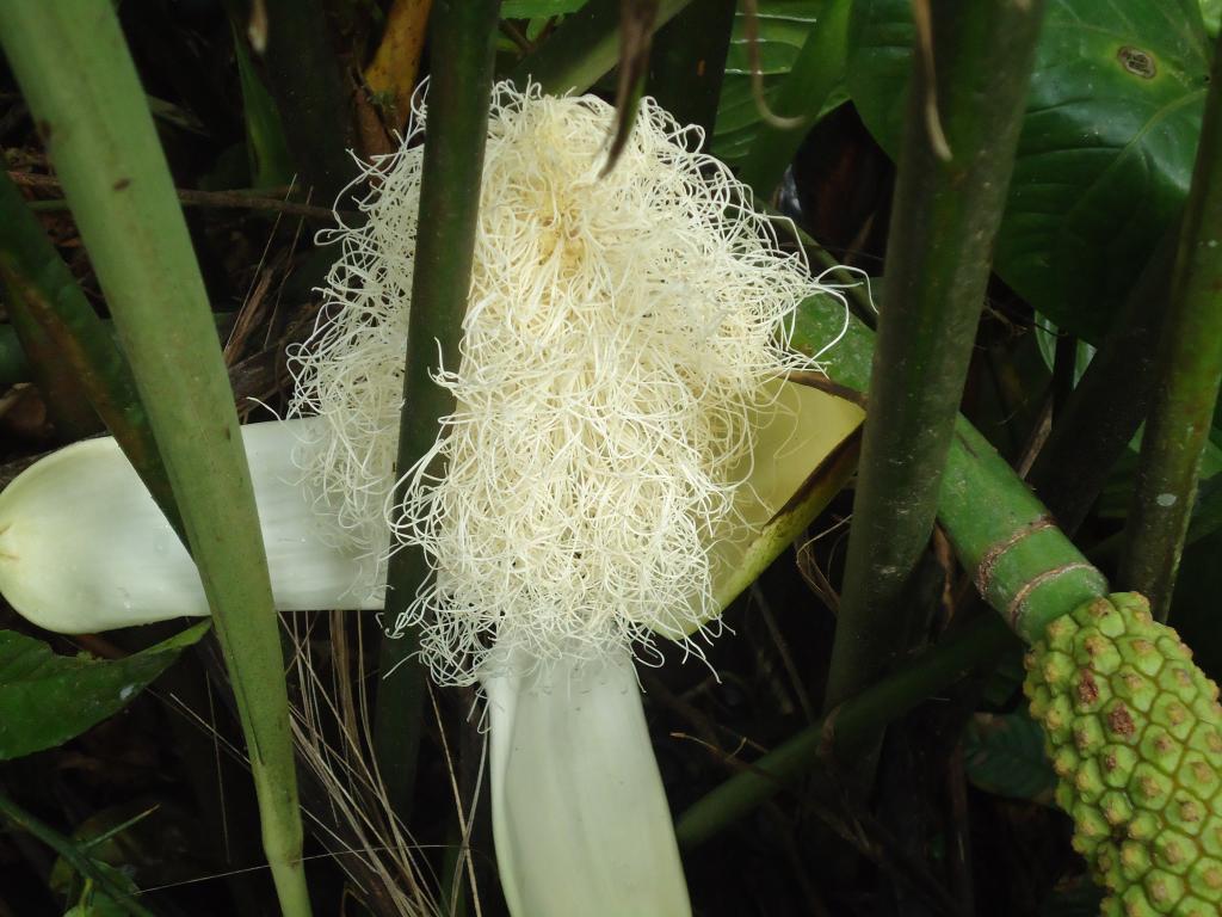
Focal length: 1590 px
Input: Set the gripper width for the dark green leaf at column 1008, row 757: how wide is it?
Output: 0.023 m
Input: Quick one: depth of the dark green leaf at column 1008, row 757?
Output: 0.431 m
